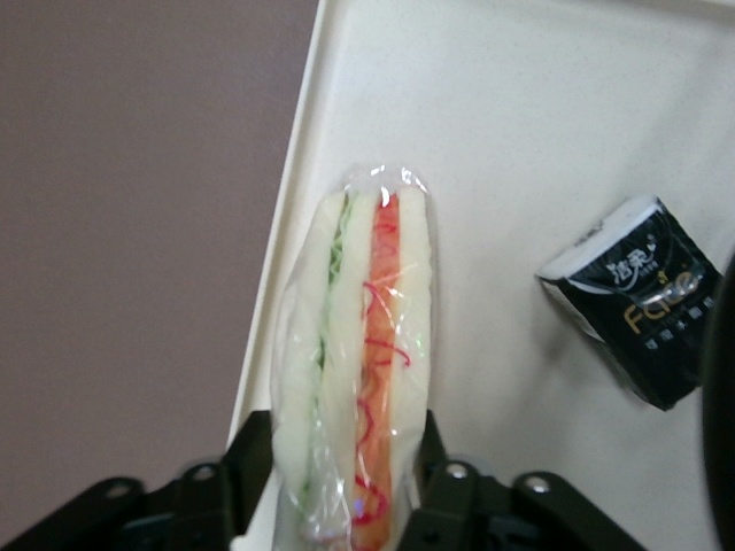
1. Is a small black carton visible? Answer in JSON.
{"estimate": true}
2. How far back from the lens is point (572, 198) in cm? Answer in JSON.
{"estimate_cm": 19.7}
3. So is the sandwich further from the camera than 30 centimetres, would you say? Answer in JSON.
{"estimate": false}
